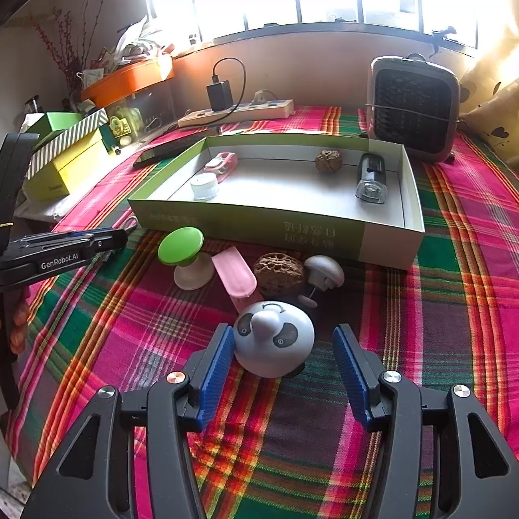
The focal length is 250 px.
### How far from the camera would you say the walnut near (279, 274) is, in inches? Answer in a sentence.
The walnut near (279, 274) appears at a camera distance of 5.2 inches.

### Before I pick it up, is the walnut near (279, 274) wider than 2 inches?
Nope.

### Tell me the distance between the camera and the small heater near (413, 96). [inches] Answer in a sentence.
From the viewpoint of this photo, the small heater near (413, 96) is 7.9 inches away.

